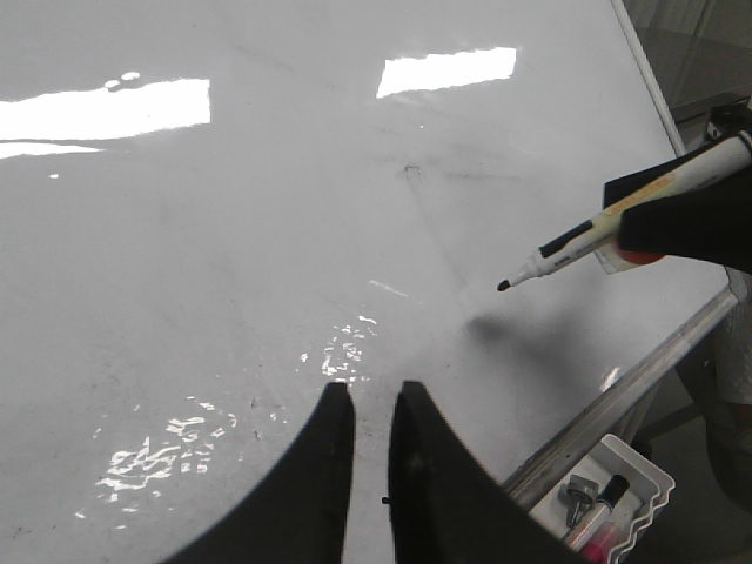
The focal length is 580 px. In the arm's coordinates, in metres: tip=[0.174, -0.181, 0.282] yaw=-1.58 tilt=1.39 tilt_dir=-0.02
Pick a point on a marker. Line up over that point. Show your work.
Marker: at (582, 241)
Going straight down, the gripper lands at: (369, 451)
Gap right in the picture ≈ 0.111 m
Gap up in the picture ≈ 0.176 m
Picture right, in the arm's axes = (cos(yaw), sin(yaw)) = (cos(-1.58), sin(-1.58)) = (-0.009, -1.000)
Picture up, in the arm's axes = (-sin(yaw), cos(yaw)) = (1.000, -0.009)
Move = gap right * picture right + gap up * picture up = 0.111 * (-0.009, -1.000) + 0.176 * (1.000, -0.009) = (0.175, -0.113) m
Goal = tip + move = (0.174, -0.181) + (0.175, -0.113) = (0.349, -0.294) m
Length of the move = sqrt(0.175^2 + (-0.113)^2) = 0.208 m
Lined up before moving (within 0.02 m)? 0.208 >= 0.02, so no
